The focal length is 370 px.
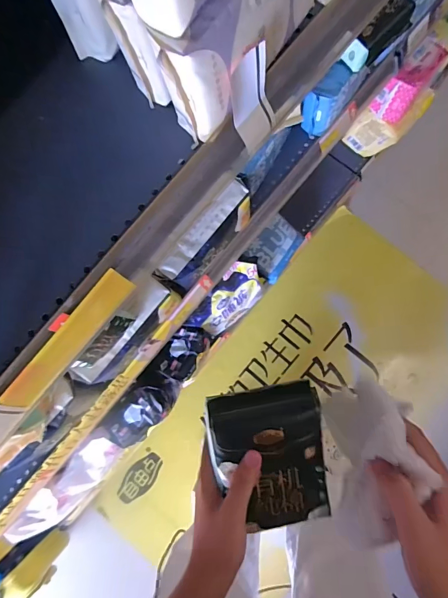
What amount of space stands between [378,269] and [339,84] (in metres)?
0.645

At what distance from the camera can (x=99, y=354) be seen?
1.501 feet

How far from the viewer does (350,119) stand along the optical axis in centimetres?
63.5

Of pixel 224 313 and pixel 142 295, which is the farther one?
pixel 224 313

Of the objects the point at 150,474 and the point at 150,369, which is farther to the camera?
the point at 150,474

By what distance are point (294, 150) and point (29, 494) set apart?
692 mm

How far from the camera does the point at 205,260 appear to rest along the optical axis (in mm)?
532

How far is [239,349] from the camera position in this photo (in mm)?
1104

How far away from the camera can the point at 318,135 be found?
596mm

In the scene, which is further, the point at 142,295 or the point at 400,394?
the point at 400,394

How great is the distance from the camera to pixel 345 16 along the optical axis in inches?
13.11

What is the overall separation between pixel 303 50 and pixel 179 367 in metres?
0.618

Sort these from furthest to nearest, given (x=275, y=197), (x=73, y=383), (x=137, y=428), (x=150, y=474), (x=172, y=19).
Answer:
(x=150, y=474) > (x=137, y=428) > (x=275, y=197) > (x=73, y=383) > (x=172, y=19)

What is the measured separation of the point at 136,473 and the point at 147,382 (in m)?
0.415

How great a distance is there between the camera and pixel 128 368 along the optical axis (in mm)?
575

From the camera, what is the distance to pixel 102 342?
447 millimetres

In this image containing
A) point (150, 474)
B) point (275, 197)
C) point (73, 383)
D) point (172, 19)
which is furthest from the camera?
point (150, 474)

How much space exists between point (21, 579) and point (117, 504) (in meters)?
0.261

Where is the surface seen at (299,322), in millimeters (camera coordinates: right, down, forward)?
(225, 70, 1103)

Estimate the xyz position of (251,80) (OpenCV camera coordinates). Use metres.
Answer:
(0.022, -0.169, 0.285)

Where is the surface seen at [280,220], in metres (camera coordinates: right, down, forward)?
(0.135, -0.186, 0.879)

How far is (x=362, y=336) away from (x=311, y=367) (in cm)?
17.5

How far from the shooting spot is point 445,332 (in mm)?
1079
